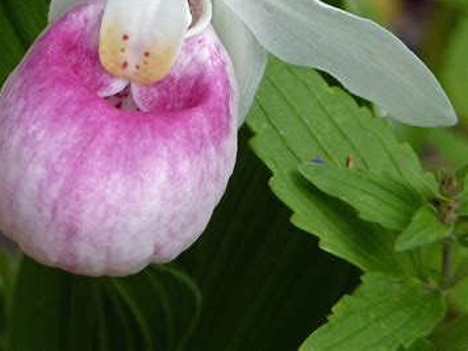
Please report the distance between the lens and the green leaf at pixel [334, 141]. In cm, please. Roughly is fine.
25
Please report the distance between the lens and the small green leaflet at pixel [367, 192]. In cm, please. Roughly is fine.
24
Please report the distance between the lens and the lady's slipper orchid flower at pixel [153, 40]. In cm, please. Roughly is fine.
25
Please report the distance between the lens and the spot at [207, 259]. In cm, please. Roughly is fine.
29
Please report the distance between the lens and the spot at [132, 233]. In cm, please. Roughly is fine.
23
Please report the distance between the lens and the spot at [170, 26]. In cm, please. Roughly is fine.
26
